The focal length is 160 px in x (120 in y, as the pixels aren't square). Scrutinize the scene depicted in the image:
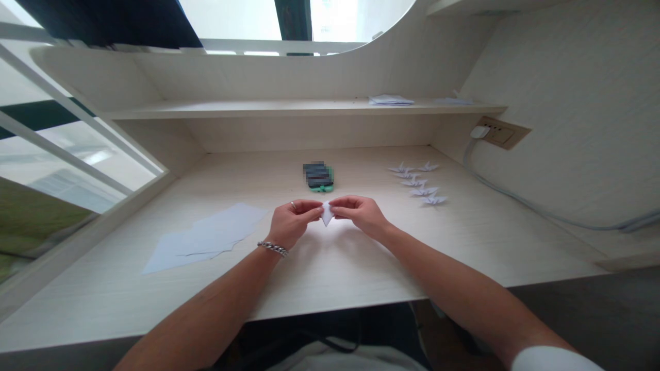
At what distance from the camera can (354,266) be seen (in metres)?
0.292

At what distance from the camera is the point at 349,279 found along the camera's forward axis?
0.272m

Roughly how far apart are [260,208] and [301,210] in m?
0.148

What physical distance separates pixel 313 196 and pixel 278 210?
165mm

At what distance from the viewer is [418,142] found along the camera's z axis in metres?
0.773

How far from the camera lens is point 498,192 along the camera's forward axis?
0.455 metres

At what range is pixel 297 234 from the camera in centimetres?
27.0

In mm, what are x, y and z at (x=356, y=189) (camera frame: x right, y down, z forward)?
(57, 11, 476)

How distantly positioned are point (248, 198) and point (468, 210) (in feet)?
1.873

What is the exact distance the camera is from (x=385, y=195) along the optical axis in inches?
17.80

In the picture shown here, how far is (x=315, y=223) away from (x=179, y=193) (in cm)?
41.5

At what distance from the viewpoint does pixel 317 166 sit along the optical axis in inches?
21.67

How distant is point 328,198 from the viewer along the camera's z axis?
0.441 metres

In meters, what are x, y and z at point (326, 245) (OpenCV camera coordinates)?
(-0.021, 0.159, 0.329)

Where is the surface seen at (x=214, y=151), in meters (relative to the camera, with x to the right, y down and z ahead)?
(-0.500, -0.192, 0.669)

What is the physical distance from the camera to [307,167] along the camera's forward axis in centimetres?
54.2

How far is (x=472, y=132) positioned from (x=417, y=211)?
400 millimetres

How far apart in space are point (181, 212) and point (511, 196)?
0.844 m
